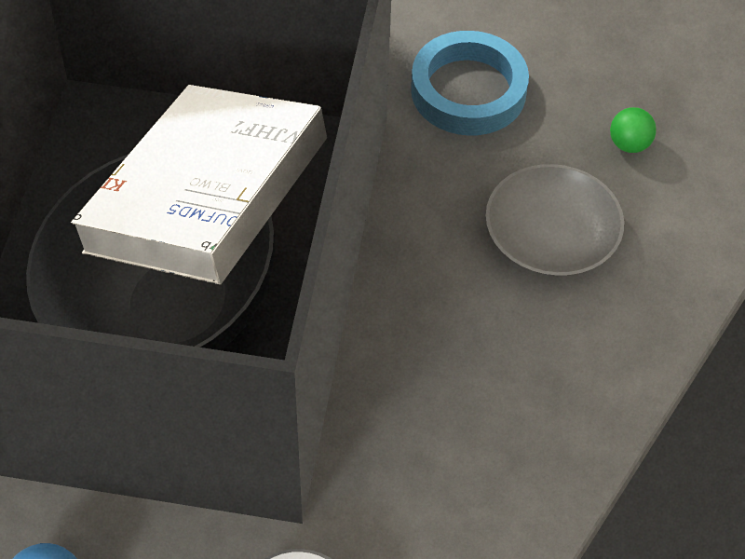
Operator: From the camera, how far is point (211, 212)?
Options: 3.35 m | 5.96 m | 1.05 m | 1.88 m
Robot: 1.05 m
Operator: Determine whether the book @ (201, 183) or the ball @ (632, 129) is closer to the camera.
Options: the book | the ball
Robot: the book
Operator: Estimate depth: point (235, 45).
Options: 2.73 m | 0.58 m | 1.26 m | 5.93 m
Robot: 1.26 m
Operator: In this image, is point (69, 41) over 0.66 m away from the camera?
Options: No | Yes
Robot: Yes
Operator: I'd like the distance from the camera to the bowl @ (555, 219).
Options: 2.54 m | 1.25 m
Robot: 1.25 m
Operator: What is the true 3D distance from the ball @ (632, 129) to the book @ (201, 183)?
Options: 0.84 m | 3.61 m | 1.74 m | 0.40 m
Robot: 0.40 m
